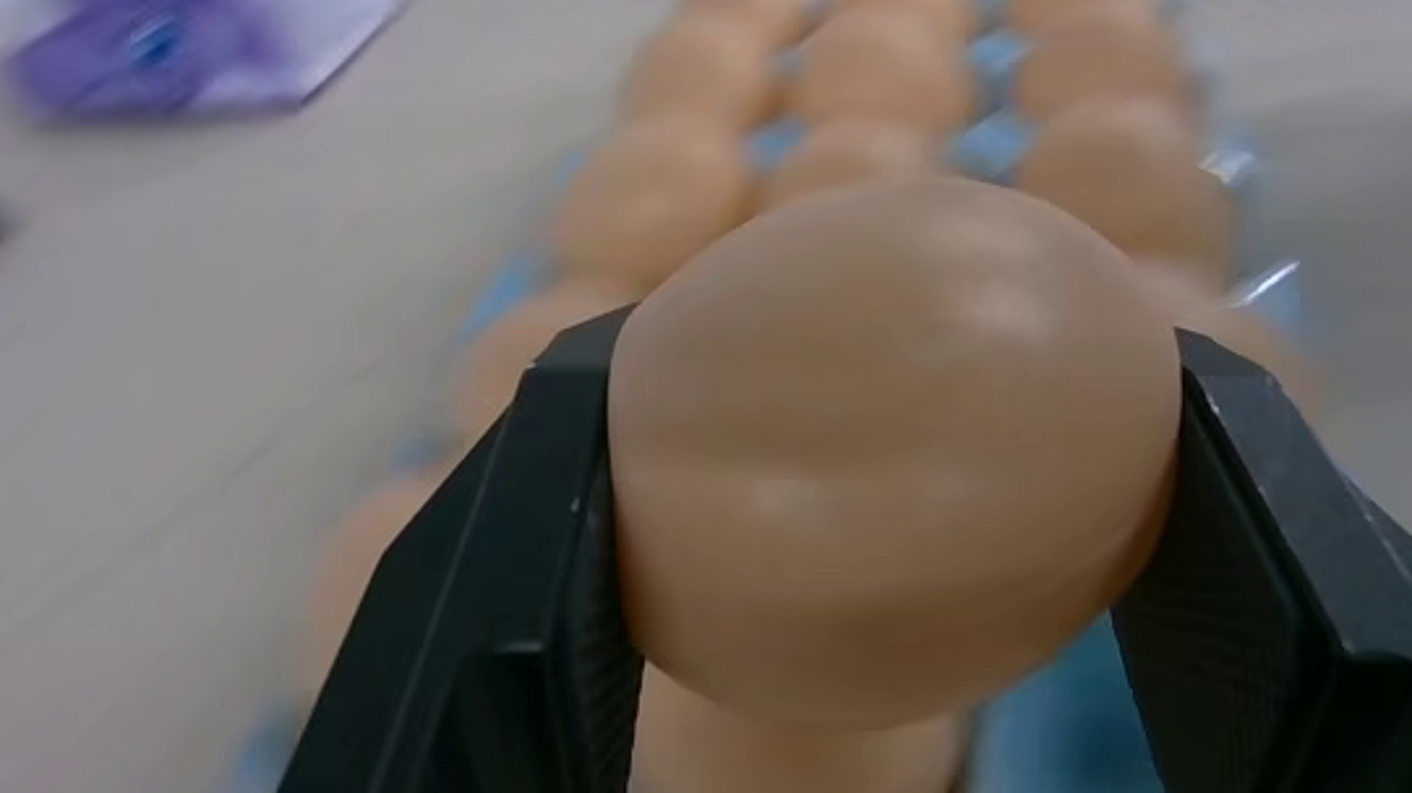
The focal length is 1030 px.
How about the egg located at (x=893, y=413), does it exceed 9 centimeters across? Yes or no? no
